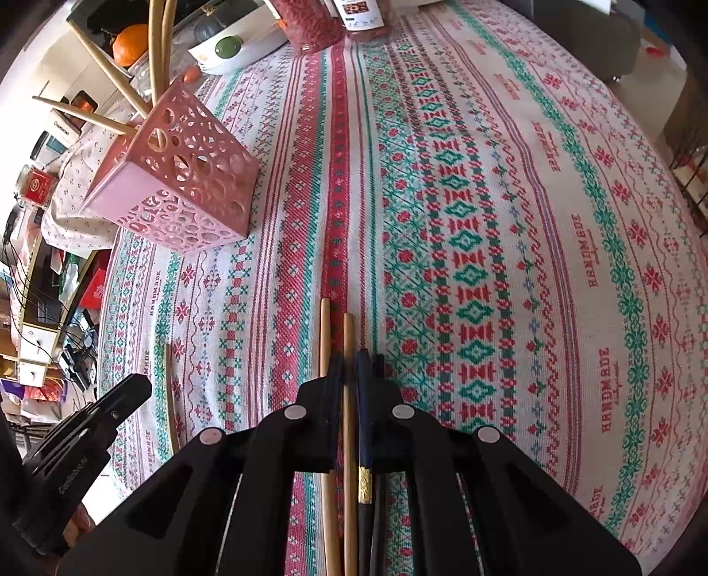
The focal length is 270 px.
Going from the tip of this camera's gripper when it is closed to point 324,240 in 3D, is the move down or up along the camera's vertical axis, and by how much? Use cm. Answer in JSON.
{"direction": "up", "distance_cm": 6.6}

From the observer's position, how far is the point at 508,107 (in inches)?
5.24

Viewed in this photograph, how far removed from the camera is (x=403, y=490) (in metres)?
0.102

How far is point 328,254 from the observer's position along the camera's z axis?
148mm

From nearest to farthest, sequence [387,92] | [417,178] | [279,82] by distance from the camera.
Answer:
[417,178] < [387,92] < [279,82]

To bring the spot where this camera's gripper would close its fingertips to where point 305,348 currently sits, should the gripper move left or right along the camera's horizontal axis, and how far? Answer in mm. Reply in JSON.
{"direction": "left", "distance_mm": 24}

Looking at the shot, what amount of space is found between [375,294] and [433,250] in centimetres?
3.6

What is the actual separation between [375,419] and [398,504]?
0.229 ft

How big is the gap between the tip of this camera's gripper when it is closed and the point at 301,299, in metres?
0.046

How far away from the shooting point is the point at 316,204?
0.161 m

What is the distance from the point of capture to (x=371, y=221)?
14.4 cm

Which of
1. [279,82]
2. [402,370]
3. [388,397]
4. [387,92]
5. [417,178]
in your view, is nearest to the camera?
[388,397]

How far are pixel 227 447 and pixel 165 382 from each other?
6.11 inches

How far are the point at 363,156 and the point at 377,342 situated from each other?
0.114 meters

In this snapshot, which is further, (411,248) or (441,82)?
(441,82)

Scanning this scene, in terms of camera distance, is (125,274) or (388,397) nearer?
(388,397)

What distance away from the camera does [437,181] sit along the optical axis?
13.6 cm

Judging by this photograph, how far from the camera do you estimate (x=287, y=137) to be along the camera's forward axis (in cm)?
18.8

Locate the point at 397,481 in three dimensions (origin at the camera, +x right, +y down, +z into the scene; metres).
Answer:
(0.023, 0.088, 0.104)

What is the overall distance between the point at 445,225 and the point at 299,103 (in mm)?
176

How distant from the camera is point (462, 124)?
0.142 metres

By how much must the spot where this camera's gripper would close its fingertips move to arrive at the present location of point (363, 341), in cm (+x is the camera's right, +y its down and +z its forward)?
(0.6, -1.3, 0.1)

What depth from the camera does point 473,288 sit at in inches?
4.65

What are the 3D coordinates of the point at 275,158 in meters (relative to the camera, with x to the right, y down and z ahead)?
(-0.057, -0.103, 0.186)

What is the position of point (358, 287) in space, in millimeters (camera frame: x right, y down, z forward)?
(4, -3, 137)

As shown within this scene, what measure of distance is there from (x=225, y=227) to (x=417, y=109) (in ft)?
0.502
